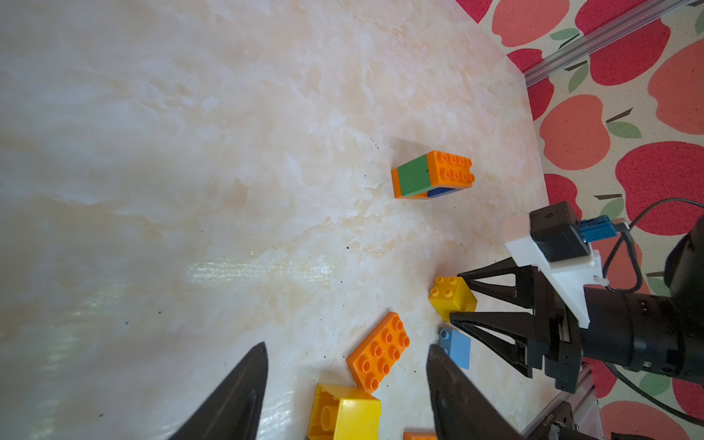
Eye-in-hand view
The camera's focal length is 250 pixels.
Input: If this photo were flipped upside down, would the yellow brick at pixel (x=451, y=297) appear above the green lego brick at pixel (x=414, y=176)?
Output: Yes
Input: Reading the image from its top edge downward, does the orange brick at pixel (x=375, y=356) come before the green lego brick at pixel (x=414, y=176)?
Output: No
